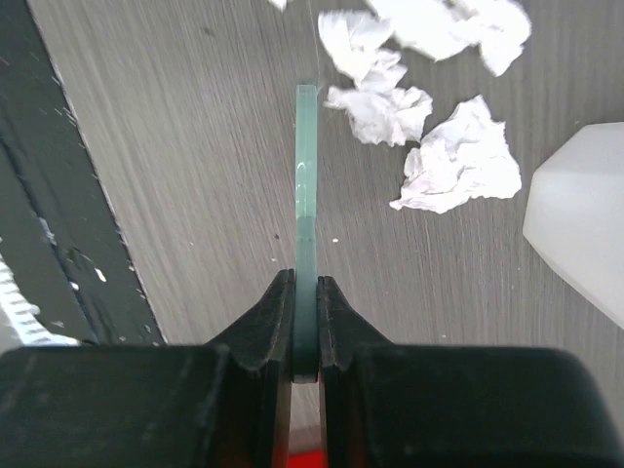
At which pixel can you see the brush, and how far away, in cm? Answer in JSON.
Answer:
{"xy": [306, 146], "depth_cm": 16.4}

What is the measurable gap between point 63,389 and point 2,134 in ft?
1.203

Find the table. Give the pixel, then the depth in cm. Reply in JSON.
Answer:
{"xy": [175, 146], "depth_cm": 32.3}

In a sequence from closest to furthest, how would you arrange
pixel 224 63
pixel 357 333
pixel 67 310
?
pixel 357 333
pixel 224 63
pixel 67 310

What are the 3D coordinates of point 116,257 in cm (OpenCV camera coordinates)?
(-18.2, 2.2, 35.0)

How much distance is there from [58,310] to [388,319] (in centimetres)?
32.8

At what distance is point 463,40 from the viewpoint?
0.305 metres

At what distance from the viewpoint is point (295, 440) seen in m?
0.453

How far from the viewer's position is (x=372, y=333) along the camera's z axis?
0.088 metres

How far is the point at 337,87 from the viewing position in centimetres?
32.2

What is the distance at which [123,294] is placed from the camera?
1.194 ft

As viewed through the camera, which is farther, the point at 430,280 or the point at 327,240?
the point at 430,280

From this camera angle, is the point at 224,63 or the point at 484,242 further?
the point at 484,242

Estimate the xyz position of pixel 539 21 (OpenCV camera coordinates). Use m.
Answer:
(0.192, -0.180, 0.321)

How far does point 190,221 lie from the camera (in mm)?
347

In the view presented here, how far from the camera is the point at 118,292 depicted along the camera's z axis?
1.188 feet

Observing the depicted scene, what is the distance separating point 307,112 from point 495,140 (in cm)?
24.7

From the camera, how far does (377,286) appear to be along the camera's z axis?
0.392 meters

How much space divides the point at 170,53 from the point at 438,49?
0.215m
